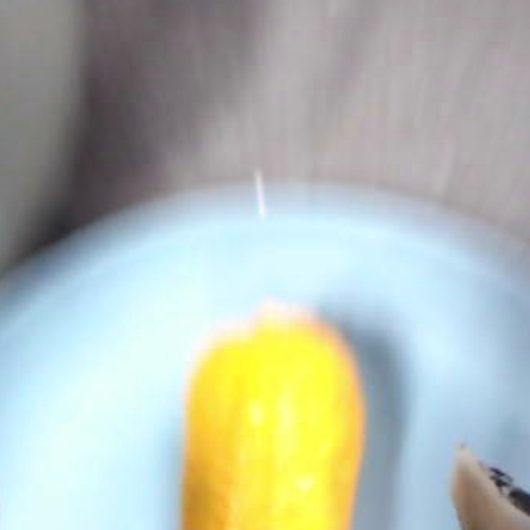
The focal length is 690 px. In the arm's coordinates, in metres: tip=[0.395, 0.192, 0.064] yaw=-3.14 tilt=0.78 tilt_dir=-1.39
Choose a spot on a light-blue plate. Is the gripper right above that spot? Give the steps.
Light-blue plate: pixel (486, 347)
Going straight down, the gripper lands at: (232, 487)
Error right in the image ≈ 0.058 m
Error up in the image ≈ 0.038 m
Image right, in the arm's axes = (cos(yaw), sin(yaw)) = (cos(-3.14), sin(-3.14)) = (-1.000, -0.002)
Image up, in the arm's axes = (-sin(yaw), cos(yaw)) = (0.002, -1.000)
Move = error right · image right + error up · image up = 0.058 · (-1.000, -0.002) + 0.038 · (0.002, -1.000) = (-0.058, -0.038) m
Goal = tip + move = (0.395, 0.192) + (-0.058, -0.038) = (0.337, 0.154) m
Distance to move = √((-0.058)² + (-0.038)²) = 0.069 m
Lined up (within 0.02 m)? 0.069 ≥ 0.02, so no
